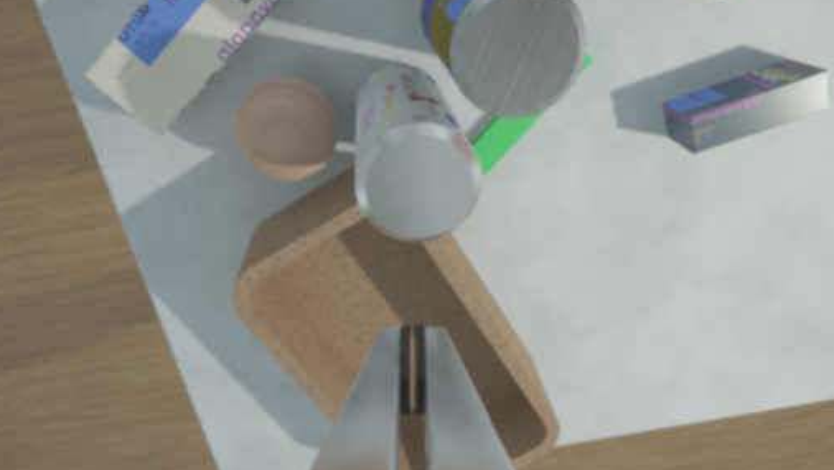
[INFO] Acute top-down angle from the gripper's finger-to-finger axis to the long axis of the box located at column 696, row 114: 19 degrees
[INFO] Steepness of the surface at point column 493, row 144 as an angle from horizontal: 0 degrees
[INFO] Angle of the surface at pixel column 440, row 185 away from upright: 90 degrees
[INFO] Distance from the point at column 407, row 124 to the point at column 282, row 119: 4 inches
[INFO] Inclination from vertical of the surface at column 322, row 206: 0 degrees
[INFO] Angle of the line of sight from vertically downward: 26 degrees
